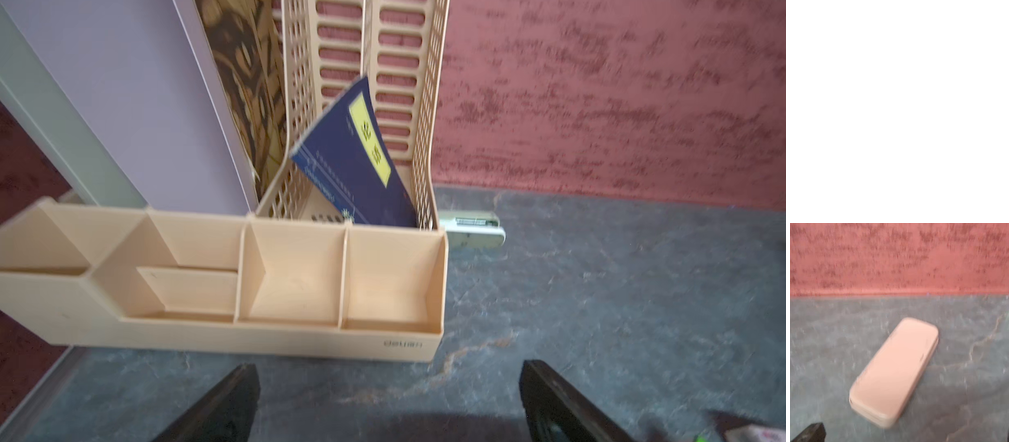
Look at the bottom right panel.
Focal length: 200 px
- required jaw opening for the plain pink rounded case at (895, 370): 7.2cm
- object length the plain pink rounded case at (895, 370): 16.5cm
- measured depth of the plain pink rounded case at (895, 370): 26.6cm
